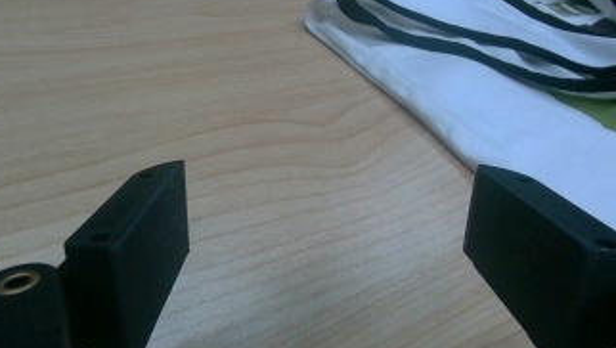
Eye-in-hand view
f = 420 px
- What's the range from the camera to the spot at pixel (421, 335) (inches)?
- 4.9in
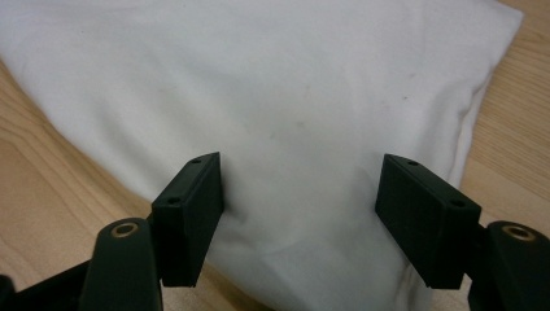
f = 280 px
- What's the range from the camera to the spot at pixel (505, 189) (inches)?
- 4.4in
